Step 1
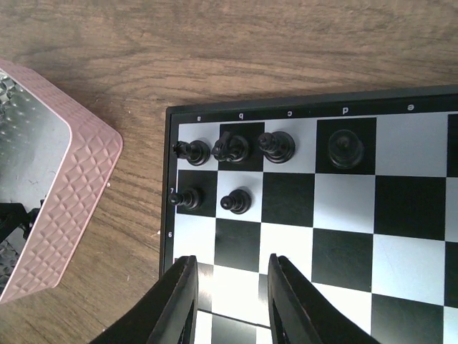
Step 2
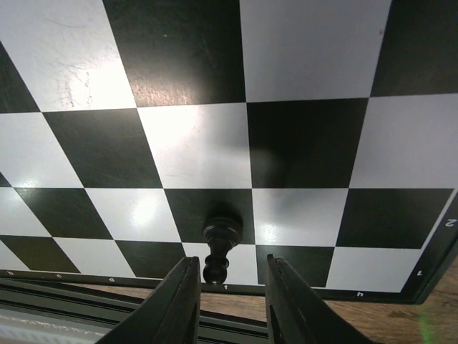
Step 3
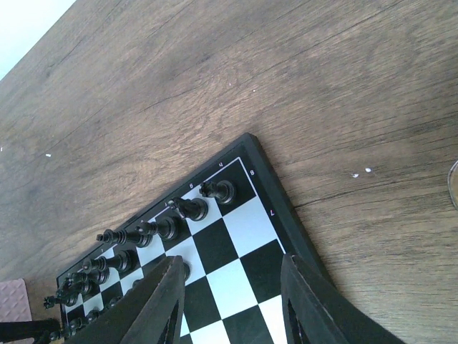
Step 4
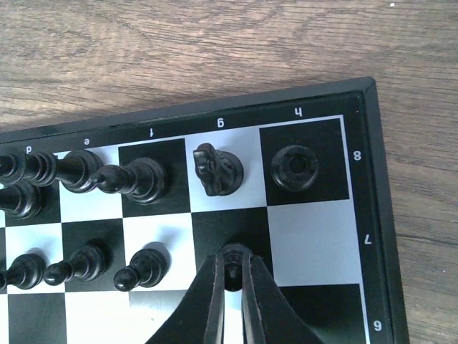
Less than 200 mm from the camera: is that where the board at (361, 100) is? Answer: yes
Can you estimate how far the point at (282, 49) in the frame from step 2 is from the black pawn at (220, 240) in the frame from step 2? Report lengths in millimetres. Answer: The distance is about 66 mm.
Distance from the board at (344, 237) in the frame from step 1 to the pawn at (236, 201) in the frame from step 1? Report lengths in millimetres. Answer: Best guess: 64 mm.
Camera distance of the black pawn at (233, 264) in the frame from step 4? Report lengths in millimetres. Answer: 96 mm or so.
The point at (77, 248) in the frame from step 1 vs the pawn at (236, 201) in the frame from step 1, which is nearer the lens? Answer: That's the pawn at (236, 201) in the frame from step 1.
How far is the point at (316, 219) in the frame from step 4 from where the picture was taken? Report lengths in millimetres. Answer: It's 108 mm away.
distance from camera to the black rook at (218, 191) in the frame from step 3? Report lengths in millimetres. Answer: The black rook at (218, 191) in the frame from step 3 sits about 190 mm away.
